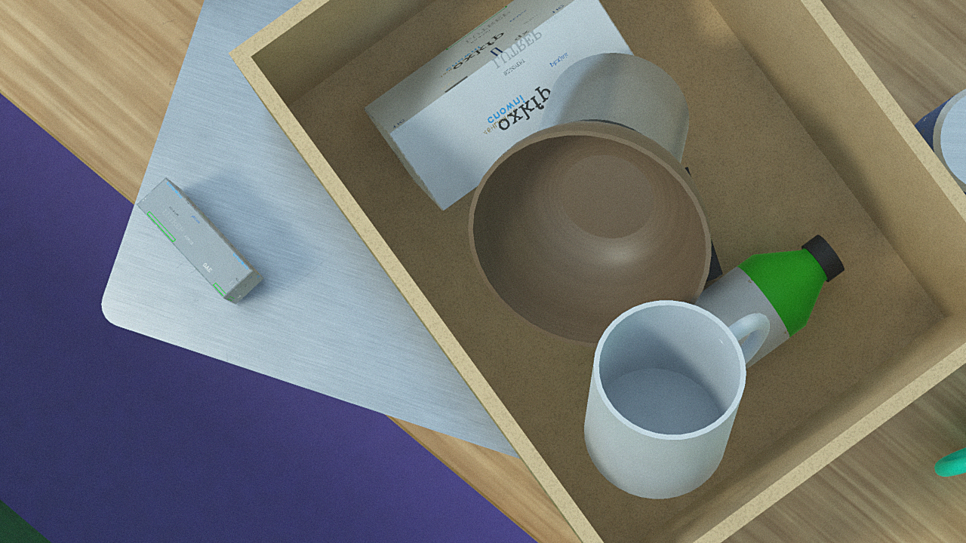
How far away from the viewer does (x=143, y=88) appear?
1.503m

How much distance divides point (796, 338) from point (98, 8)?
1.742 feet

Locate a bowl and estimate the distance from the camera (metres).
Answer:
(588, 229), 1.352 metres

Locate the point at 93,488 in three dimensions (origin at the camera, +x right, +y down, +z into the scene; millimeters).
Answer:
(-404, 225, 2264)

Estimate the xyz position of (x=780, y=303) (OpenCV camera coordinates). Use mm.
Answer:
(195, 21, 1429)

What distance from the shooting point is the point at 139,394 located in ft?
7.450

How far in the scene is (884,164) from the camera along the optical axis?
1.360 metres

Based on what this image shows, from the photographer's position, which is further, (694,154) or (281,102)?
(694,154)

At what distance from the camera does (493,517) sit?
2262mm

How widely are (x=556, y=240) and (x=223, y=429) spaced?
3.228 feet

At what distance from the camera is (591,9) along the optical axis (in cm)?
139.7

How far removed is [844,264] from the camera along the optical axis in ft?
4.887

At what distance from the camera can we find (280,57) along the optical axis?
1337 millimetres

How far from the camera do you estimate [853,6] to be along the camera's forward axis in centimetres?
150.7

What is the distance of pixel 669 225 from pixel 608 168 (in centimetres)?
5.1

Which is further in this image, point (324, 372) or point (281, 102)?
point (324, 372)

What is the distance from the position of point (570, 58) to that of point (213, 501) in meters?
0.998

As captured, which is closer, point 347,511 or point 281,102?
point 281,102
